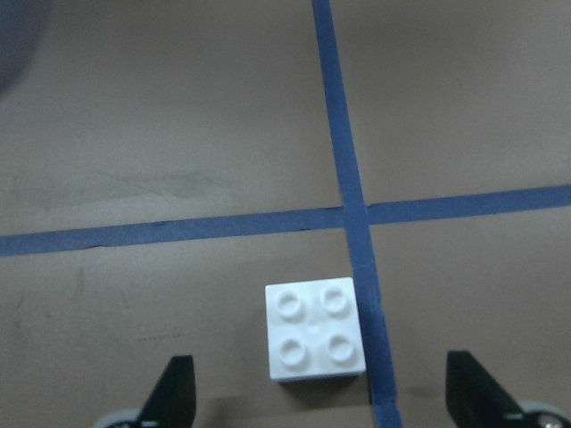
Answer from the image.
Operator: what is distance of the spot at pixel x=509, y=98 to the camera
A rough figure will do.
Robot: Close to 0.20m.
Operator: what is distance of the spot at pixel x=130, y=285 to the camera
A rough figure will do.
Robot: Close to 0.18m.
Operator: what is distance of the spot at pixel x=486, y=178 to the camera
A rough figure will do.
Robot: Close to 0.19m.
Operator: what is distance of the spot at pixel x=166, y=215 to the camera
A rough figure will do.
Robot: Close to 0.19m.
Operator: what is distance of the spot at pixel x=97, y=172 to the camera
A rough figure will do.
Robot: Close to 0.20m.
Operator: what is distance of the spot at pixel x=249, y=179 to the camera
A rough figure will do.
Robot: Close to 0.19m.
